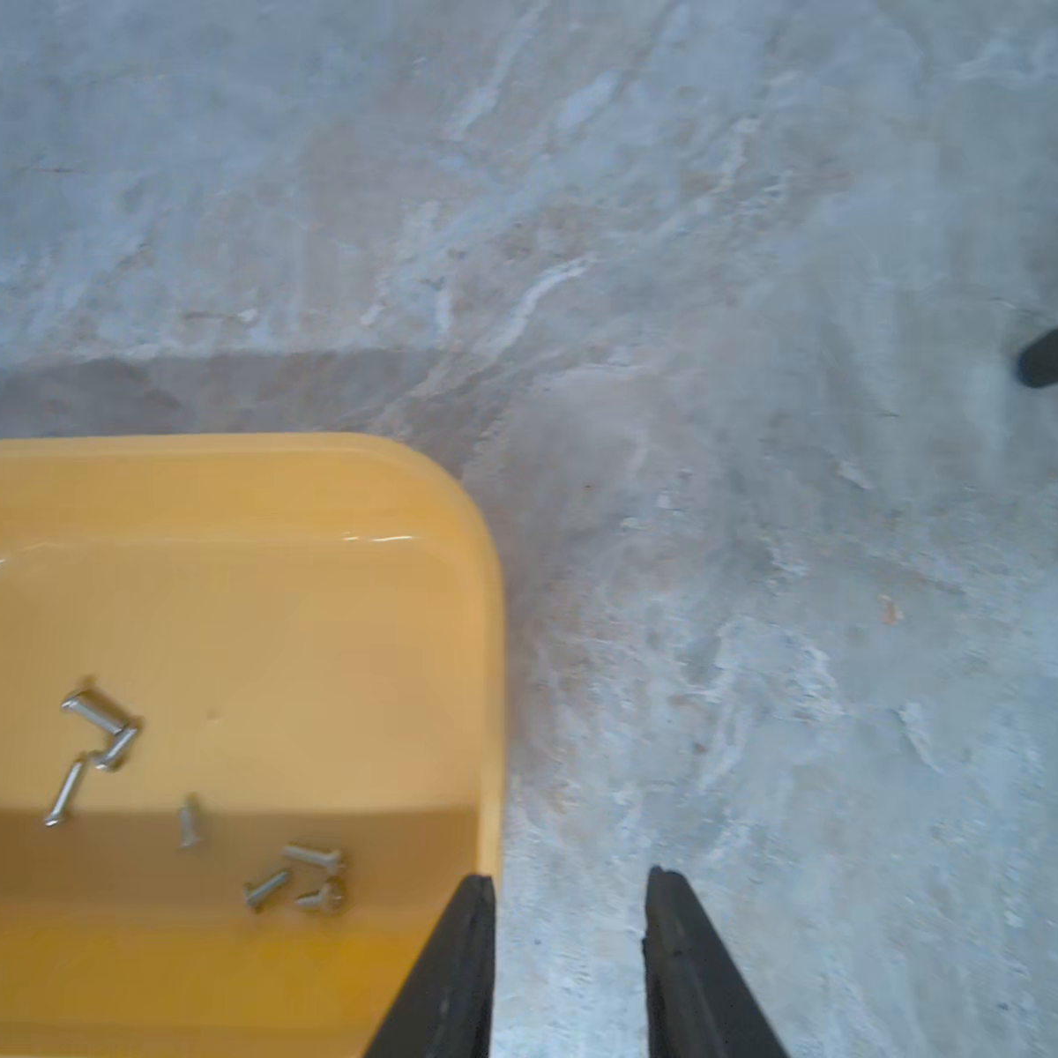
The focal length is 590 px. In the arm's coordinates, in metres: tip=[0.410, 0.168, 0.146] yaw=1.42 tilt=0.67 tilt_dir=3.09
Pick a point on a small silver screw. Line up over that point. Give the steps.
Small silver screw: pixel (75, 773)
Going straight down, the gripper lands at: (600, 780)
Gap right in the picture ≈ -0.205 m
Gap up in the picture ≈ 0.000 m
Picture right, in the arm's axes = (cos(yaw), sin(yaw)) = (cos(1.42), sin(1.42)) = (0.150, 0.989)
Picture up, in the arm's axes = (-sin(yaw), cos(yaw)) = (-0.989, 0.150)
Move = gap right × picture right + gap up × picture up = -0.205 × (0.150, 0.989) + 0.000 × (-0.989, 0.150) = (-0.031, -0.203) m
New position = tip + move = (0.410, 0.168) + (-0.031, -0.203) = (0.379, -0.035) m
Length of the move = √((-0.031)² + (-0.203)²) = 0.205 m
Lined up before moving (within 0.02 m)? 0.205 ≥ 0.02, so no
